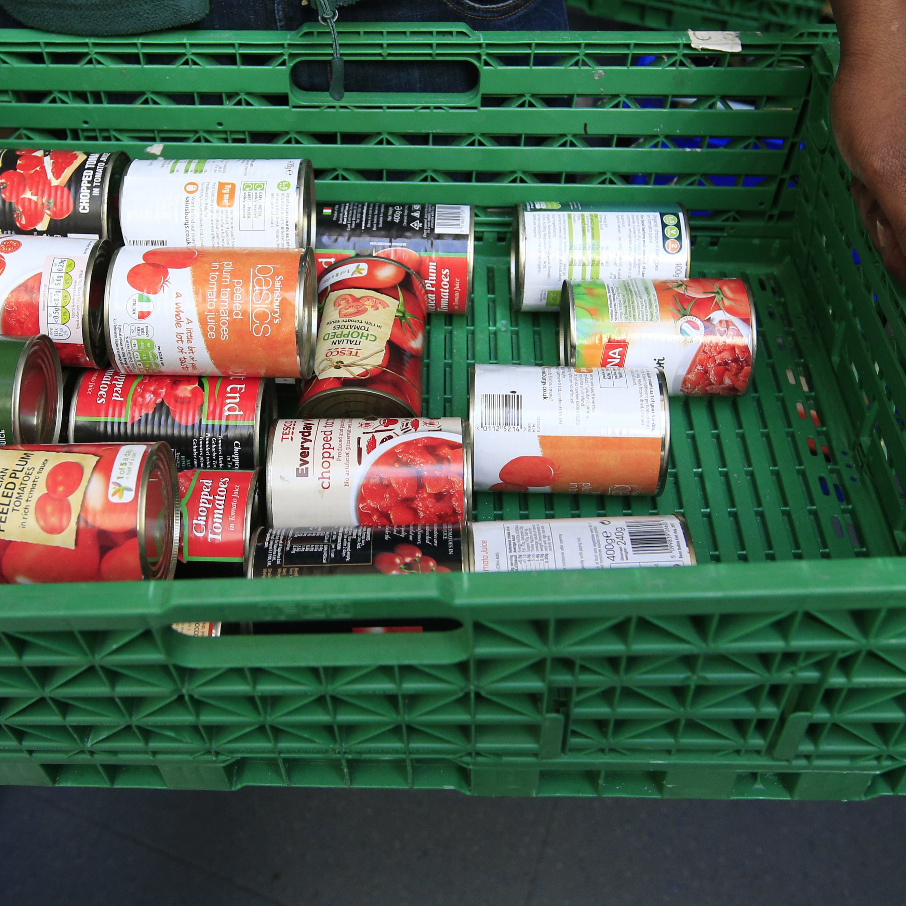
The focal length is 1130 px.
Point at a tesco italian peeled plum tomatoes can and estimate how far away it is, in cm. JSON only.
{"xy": [42, 513], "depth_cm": 44.8}
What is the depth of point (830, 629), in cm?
38.2
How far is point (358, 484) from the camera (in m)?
0.525
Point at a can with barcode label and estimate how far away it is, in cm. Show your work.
Position in the image: (579, 544)
Edges: (467, 548), (689, 541)
Size in the image = √((689 − 467)² + (548 − 541)²) = 222 px
True size ≈ 9.5 cm
Distance from the camera = focal length × true size ÷ size in the image = 1130 × 9.5 ÷ 222 = 48.4 cm
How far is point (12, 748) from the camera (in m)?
0.446
